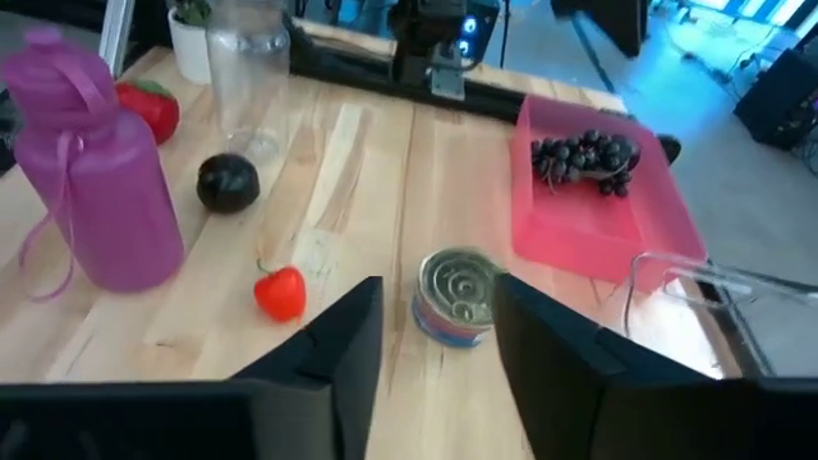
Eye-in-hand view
In this image, is the small red tomato narrower than 0.08m? (yes/no)
Yes.
If you measured straight from the tin can near x=455, y=297 to the small red tomato near x=283, y=293 with a ruler, what would you get? Measure in m.
About 0.140m.
